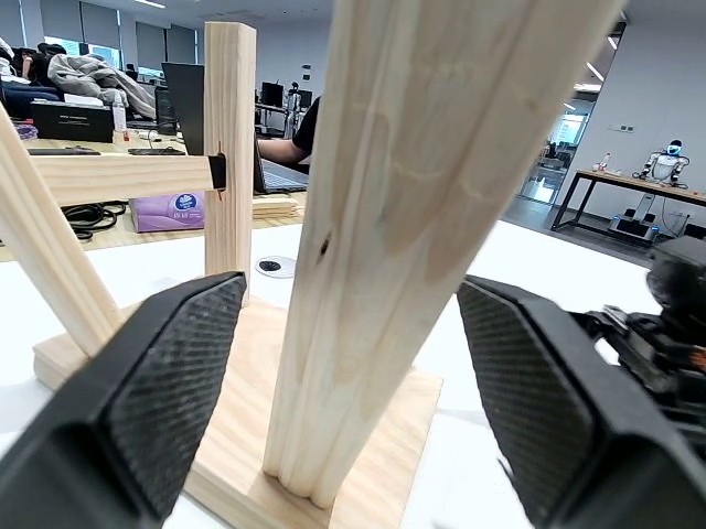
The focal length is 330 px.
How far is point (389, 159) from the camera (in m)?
0.067
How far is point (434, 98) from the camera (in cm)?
6.0
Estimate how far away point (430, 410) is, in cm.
21.6
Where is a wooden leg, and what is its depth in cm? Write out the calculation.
Position in the image: (228, 105)
Endpoints: (204, 151), (253, 151)
Apparent size = 253 − 204 = 49 px
Physical size ≈ 3.5 cm
Distance from the camera = focal length × physical size / apparent size = 330 × 3.5 / 49 = 23.6 cm
